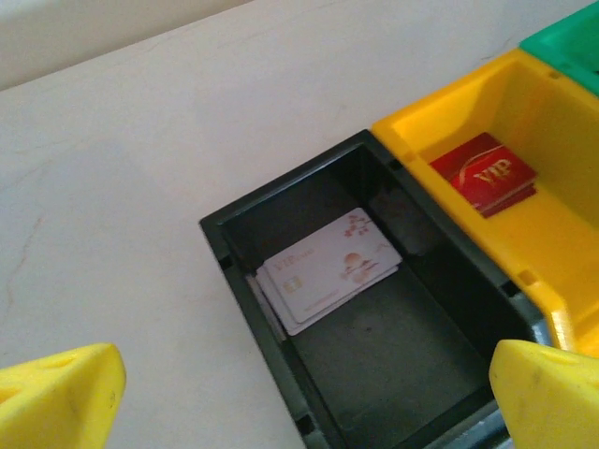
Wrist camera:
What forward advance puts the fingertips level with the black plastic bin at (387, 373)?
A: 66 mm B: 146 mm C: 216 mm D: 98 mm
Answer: D
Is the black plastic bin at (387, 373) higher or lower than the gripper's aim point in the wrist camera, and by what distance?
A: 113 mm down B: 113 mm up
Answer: A
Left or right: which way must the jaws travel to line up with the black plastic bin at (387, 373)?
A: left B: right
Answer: B
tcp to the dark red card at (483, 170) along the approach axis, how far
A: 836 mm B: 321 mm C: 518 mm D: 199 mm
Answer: D
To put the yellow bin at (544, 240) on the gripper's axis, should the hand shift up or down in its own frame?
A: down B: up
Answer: A
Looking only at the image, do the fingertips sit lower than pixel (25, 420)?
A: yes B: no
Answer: B
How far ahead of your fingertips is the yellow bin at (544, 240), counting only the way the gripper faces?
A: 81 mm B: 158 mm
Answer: B
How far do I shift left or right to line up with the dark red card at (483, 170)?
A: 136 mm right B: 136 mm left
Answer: A
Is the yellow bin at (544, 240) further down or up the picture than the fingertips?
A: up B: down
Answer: A
